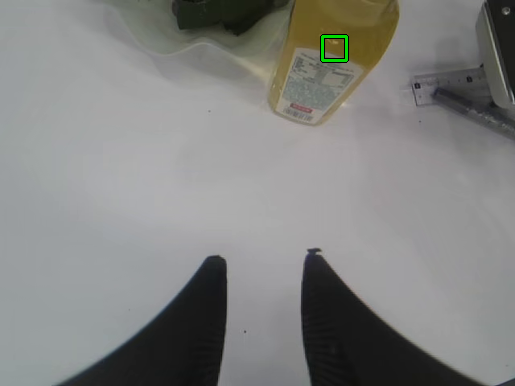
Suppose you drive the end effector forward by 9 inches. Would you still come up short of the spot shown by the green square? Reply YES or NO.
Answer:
NO.
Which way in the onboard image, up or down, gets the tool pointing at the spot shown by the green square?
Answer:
Up.
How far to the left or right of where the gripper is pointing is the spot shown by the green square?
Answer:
1.6 inches right.
